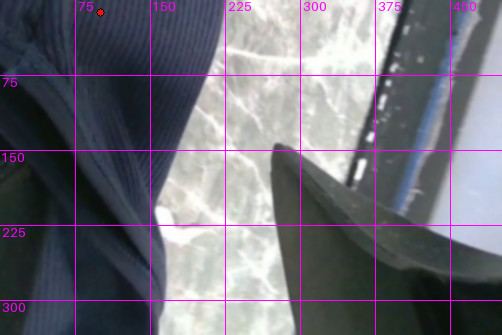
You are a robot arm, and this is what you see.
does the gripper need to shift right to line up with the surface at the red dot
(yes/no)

no

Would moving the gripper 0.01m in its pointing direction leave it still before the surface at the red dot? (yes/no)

yes

